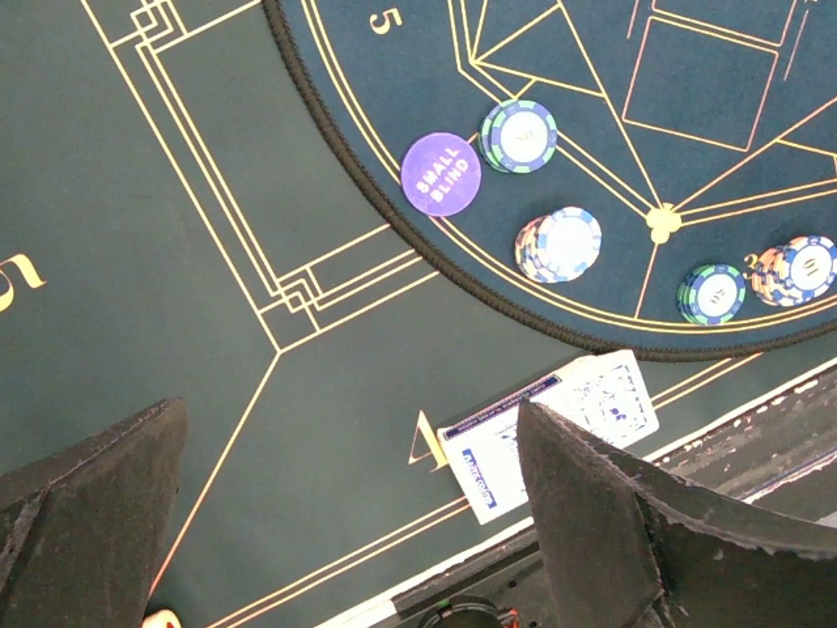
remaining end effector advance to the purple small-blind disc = 199 mm.
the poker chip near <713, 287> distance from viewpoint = 359 mm.
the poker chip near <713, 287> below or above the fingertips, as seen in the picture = Above.
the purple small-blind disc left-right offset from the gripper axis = 42 mm to the right.
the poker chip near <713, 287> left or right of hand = Right.
